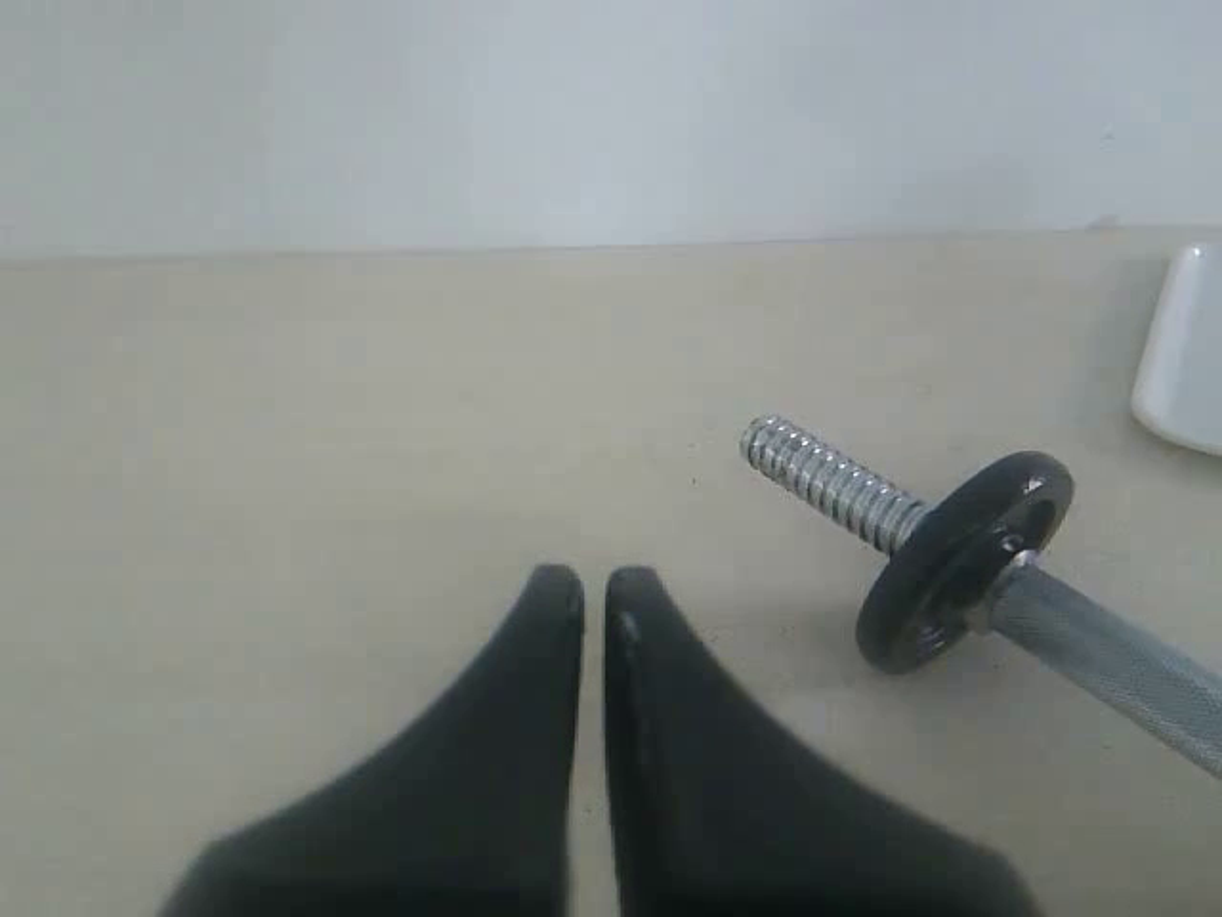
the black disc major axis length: 9.2 cm
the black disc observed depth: 30.3 cm
